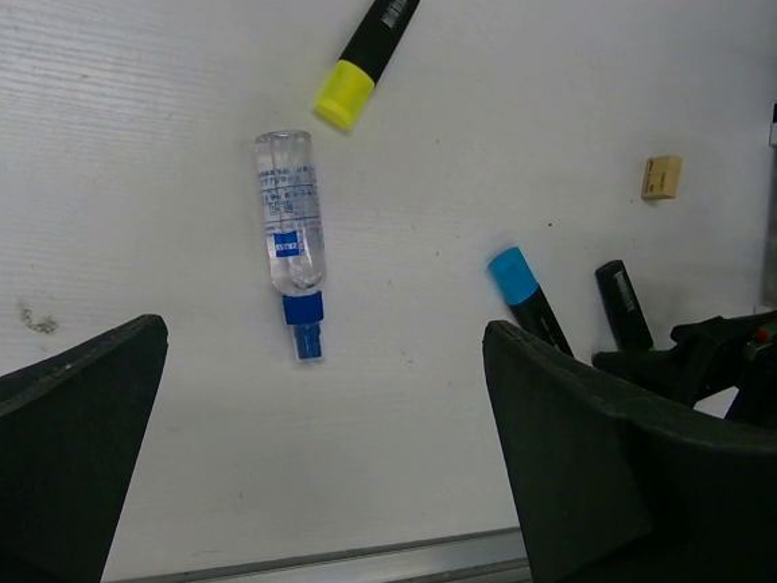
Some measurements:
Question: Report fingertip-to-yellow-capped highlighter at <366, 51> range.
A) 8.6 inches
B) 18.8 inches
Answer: A

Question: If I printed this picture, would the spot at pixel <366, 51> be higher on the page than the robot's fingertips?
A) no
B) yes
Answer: B

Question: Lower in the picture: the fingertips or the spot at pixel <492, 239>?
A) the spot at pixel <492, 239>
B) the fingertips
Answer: B

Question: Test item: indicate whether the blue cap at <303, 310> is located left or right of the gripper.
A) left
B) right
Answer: A

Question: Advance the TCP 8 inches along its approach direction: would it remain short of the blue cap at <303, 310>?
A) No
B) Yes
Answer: A

